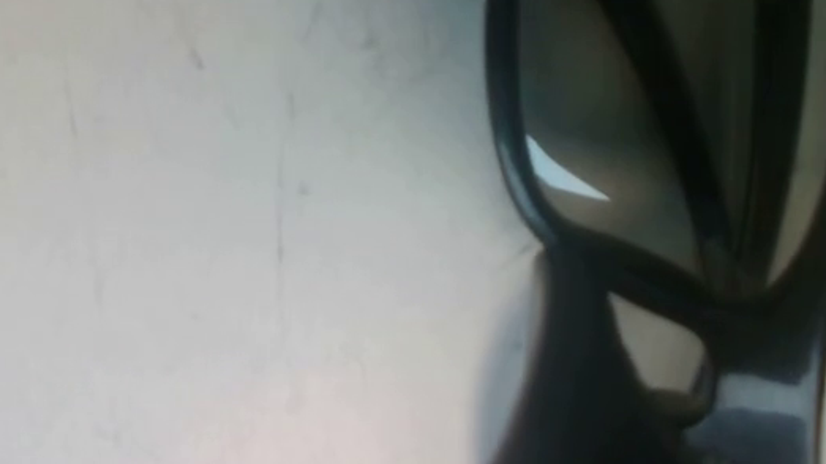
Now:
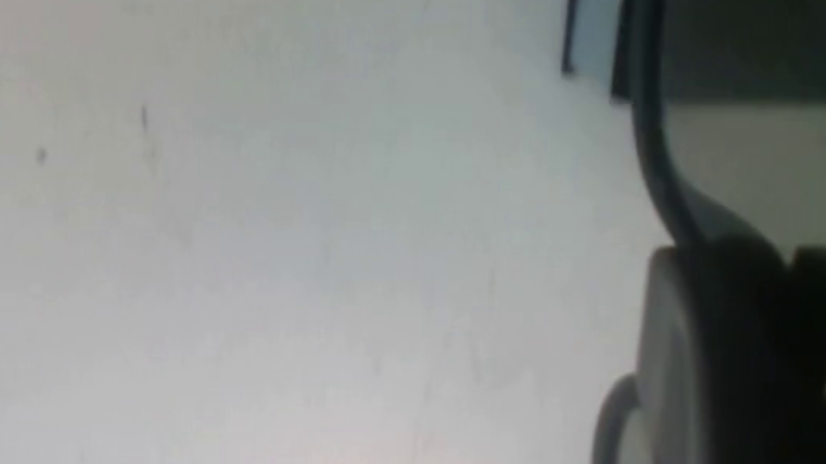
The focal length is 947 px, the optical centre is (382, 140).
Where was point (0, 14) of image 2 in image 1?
out of view
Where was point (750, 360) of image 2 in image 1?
on the gripper
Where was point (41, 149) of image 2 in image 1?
out of view
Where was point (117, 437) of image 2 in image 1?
out of view
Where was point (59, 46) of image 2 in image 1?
out of view
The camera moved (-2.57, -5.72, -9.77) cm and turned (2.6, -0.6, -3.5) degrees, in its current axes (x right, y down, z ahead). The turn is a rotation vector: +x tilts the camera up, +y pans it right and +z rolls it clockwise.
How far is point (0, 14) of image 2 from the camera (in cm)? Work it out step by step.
Match in image 1: out of view, so can't triangulate
Depth by eye ≈ 20.5 cm
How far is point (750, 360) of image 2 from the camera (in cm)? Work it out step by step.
Match in image 1: it moves with the camera, so can't triangulate
Depth by eye ≈ 8.7 cm
